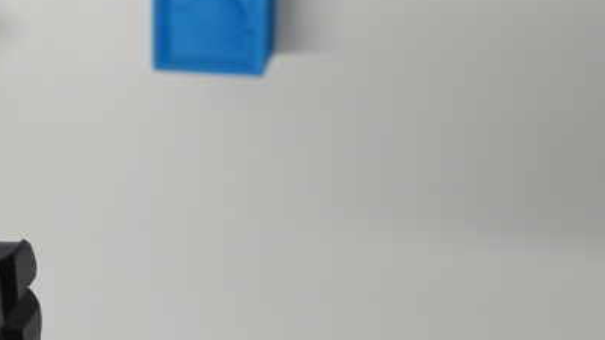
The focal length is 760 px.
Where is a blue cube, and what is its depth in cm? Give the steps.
Pixel: (211, 0)
Edge pixels: (154, 11), (273, 16)
Apparent span = √((273 − 154)² + (16 − 11)²) = 119 px
Real span ≈ 5.7 cm
Depth = focal length × real span / apparent span = 760 × 5.7 / 119 = 36.4 cm
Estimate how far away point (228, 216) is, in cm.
44.0
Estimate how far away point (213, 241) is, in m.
0.443
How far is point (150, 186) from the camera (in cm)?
43.6
